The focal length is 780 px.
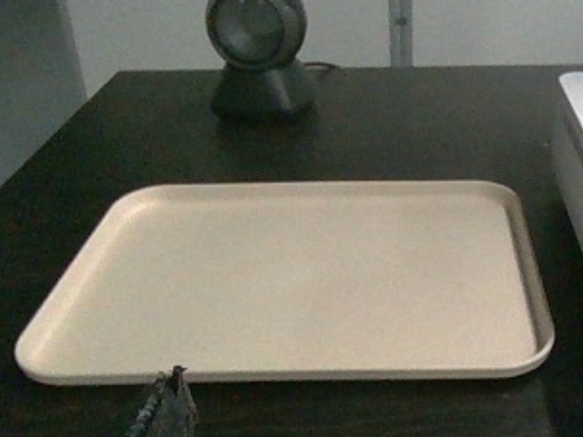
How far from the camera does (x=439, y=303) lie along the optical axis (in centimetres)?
46.7

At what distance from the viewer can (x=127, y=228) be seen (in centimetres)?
59.5

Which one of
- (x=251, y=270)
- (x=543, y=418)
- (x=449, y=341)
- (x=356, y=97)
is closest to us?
(x=543, y=418)

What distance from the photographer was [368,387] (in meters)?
0.41

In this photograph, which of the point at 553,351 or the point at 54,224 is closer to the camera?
the point at 553,351

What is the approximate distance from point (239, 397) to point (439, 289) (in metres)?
0.14

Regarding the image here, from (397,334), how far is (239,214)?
193mm

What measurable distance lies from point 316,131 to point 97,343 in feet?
1.06

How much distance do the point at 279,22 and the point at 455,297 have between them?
14.15 inches

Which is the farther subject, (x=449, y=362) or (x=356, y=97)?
(x=356, y=97)

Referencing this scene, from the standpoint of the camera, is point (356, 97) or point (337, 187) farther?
point (356, 97)

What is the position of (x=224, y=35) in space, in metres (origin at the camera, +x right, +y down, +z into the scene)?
(-0.059, -0.169, 0.744)

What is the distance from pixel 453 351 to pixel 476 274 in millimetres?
79

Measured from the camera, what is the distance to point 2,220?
0.63 meters

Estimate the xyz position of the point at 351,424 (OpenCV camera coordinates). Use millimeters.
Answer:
(31, 105, 394)

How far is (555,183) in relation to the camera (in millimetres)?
587

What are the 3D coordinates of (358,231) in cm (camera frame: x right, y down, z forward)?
(4.9, 1.0, 55.3)

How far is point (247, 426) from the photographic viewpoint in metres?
0.40

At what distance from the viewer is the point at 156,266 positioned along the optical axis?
545 mm

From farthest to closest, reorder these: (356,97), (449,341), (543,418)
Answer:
(356,97) > (449,341) > (543,418)

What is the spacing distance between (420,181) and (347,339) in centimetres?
18.4

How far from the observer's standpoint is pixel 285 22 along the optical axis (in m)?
0.72

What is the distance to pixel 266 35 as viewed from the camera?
73.6 centimetres
